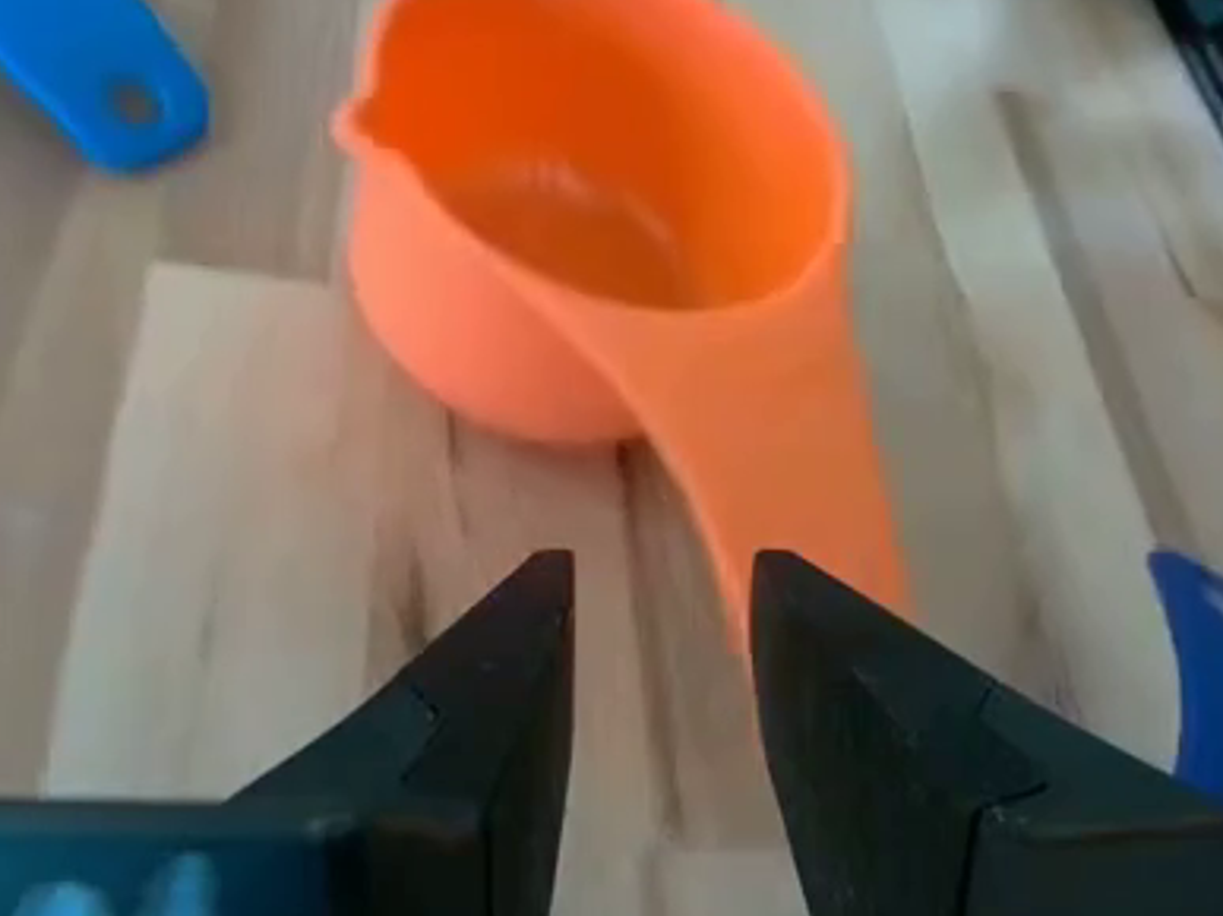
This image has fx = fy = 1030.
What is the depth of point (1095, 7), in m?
0.363
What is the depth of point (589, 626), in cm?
18.3
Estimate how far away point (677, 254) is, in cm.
21.3
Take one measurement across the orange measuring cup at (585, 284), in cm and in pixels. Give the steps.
Actual size ≈ 8.4 cm
Opposite edges: (368, 315), (846, 247)
Size in pixels = √((846 − 368)² + (315 − 247)²) = 483 px
